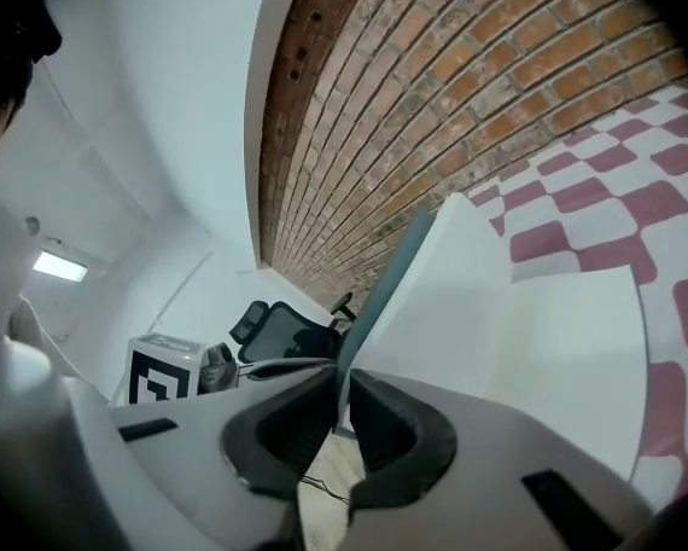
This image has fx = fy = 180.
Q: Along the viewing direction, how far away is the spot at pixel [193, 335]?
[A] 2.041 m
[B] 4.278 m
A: A
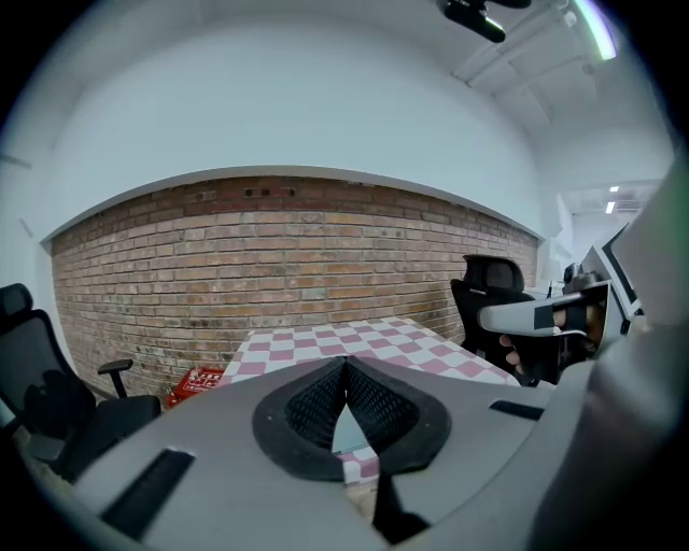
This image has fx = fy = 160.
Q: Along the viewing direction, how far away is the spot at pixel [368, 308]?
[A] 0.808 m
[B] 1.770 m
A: A
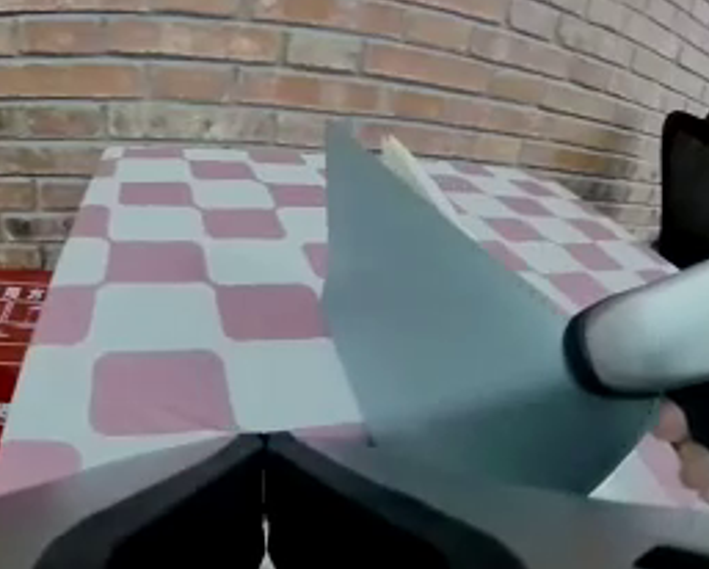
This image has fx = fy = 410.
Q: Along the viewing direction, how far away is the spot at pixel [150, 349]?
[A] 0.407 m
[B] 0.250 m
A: B
